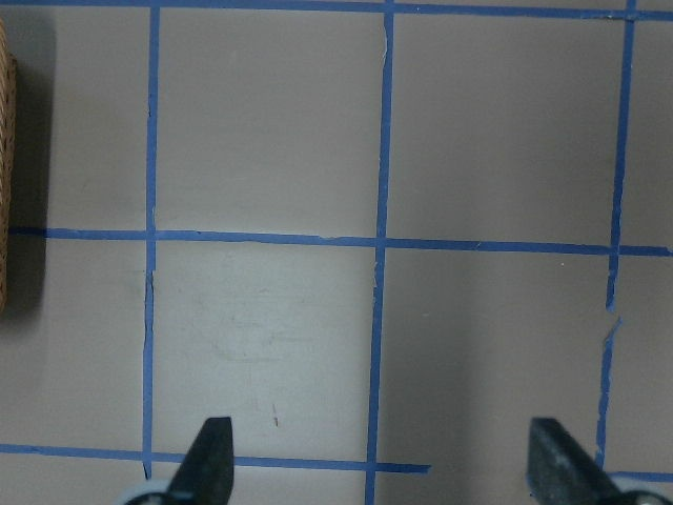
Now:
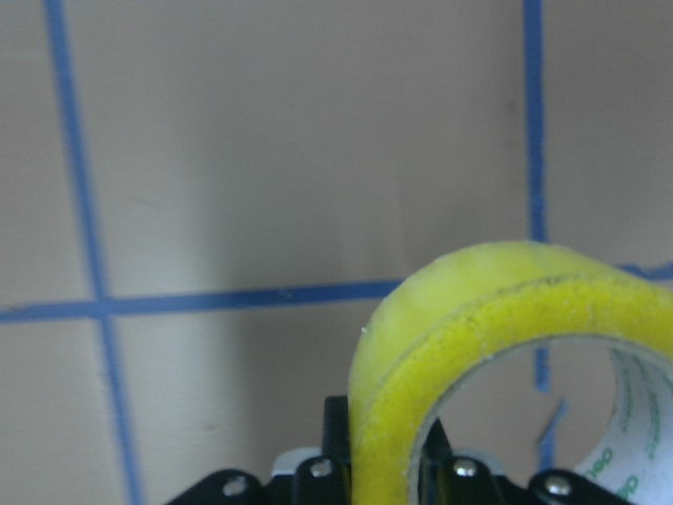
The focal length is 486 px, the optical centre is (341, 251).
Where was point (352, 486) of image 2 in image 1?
moved
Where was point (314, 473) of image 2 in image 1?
on the gripper
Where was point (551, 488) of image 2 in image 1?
on the gripper
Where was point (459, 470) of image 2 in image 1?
on the gripper
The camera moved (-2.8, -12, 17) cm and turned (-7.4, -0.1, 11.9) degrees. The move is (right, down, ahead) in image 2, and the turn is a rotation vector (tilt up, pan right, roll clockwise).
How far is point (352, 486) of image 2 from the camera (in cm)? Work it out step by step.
Same point in image 1: it moved, so can't triangulate
Estimated depth ≈ 13.0 cm
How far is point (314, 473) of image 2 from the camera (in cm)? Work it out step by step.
Same point in image 1: it moves with the camera, so can't triangulate
Estimated depth ≈ 11.2 cm
